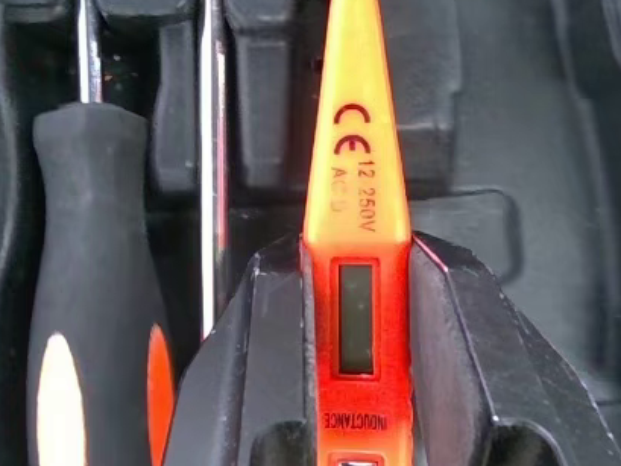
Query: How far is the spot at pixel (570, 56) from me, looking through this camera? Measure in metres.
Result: Approximately 0.125 metres.
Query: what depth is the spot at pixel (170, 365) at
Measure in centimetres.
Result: Approximately 10.1 centimetres.
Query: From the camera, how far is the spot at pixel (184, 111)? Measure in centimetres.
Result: Approximately 10.6 centimetres.
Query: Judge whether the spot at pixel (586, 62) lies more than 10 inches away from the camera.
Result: No.
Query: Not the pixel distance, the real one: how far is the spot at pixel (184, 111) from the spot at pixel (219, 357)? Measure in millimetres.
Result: Approximately 52 millimetres.
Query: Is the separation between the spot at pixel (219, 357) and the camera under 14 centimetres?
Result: Yes.
